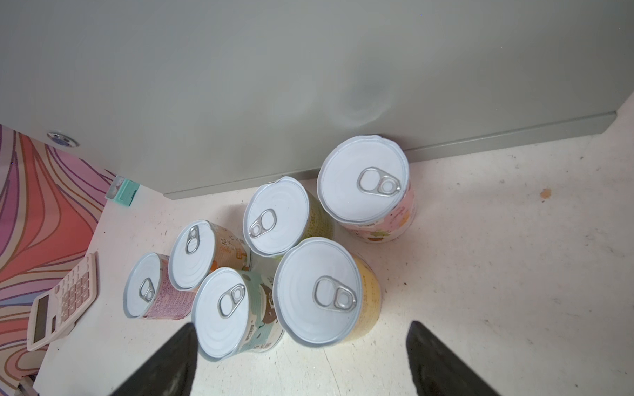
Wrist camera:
farther object (the spot at (240, 316) | the spot at (347, 9)) - the spot at (240, 316)
distance from camera to the spot at (369, 94) - 17.3 cm
the spot at (374, 204) camera depth - 18.4 cm
depth of the spot at (479, 235) - 20.0 cm
the spot at (157, 124) distance from viewpoint - 22.0 cm
the spot at (182, 160) z distance from camera - 28.3 cm
the spot at (240, 316) distance from the spot at (369, 94) - 19.7 cm
